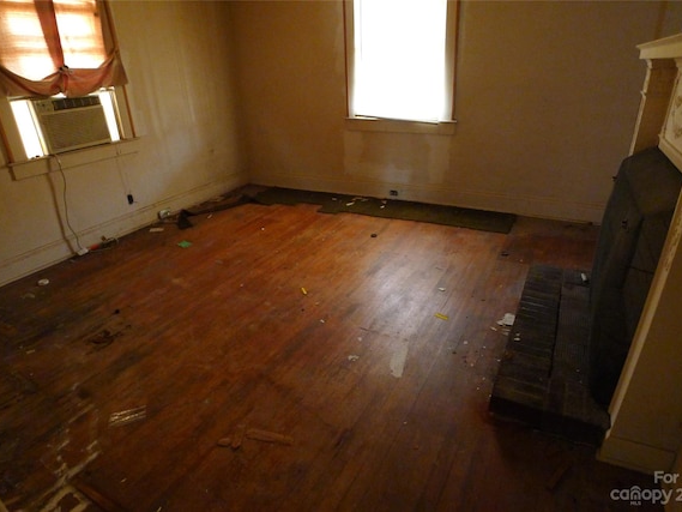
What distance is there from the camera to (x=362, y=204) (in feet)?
15.4

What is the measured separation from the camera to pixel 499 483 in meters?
1.67

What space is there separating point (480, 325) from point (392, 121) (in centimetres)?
259

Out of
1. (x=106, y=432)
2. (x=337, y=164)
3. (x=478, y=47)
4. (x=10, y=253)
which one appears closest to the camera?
(x=106, y=432)

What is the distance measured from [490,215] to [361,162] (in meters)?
1.49

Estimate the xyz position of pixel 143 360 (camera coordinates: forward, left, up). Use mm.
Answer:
(2399, 1104, -582)

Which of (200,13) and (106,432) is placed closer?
(106,432)

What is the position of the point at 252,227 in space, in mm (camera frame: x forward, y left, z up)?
(4205, 864, 280)

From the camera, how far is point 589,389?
1.89 metres

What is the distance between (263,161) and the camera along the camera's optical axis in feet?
17.8

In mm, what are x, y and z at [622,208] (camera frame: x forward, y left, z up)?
(2042, -1306, 222)

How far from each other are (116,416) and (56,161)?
7.78 ft

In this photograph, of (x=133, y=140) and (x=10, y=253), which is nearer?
(x=10, y=253)

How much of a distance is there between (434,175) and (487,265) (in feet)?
4.92

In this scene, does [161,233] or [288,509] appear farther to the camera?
[161,233]

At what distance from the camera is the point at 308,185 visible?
5212mm

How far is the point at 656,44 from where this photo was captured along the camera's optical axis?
6.63 feet

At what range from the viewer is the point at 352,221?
4273 millimetres

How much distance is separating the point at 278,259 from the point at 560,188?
266 cm

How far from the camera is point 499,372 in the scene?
203cm

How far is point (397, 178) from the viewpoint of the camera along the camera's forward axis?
4.71 meters

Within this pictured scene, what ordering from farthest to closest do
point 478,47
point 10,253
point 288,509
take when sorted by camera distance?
point 478,47 → point 10,253 → point 288,509

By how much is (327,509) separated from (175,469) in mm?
655
